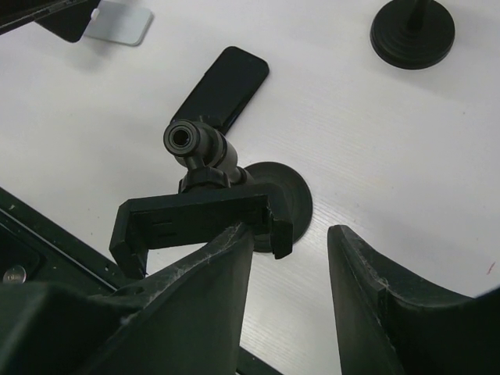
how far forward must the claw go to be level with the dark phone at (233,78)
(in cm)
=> Around 33 centimetres to go.
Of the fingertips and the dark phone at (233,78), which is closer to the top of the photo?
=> The dark phone at (233,78) is nearer the top of the photo than the fingertips.
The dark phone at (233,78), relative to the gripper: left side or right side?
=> For the dark phone at (233,78), it's left.
